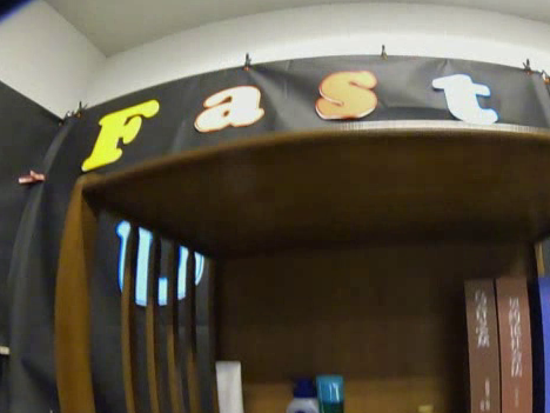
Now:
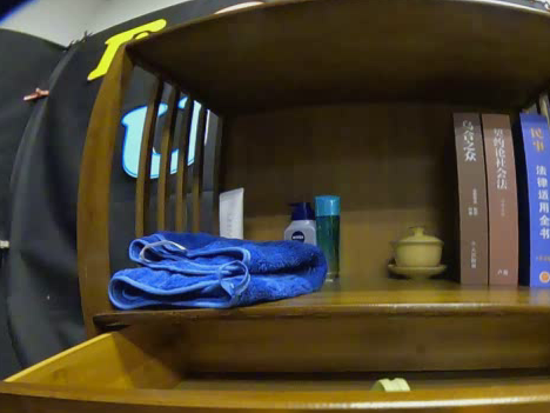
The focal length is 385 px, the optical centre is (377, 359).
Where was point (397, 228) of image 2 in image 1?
[404, 403]
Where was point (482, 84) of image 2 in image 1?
[496, 226]
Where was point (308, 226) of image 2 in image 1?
[311, 406]
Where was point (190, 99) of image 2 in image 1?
[174, 244]
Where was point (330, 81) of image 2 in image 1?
[328, 231]
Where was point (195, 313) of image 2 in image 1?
out of view
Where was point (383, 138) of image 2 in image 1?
[387, 292]
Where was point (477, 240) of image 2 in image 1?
out of view
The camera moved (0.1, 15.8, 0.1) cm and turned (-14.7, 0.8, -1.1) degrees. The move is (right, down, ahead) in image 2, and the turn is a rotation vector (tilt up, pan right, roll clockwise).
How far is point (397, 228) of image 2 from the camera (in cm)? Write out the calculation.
In image 1: (404, 403)
Lens distortion: too large to triangulate
Estimated depth ≈ 59.9 cm
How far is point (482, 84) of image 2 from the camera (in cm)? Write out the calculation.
In image 1: (496, 226)
Lens distortion: too large to triangulate
Estimated depth ≈ 43.1 cm
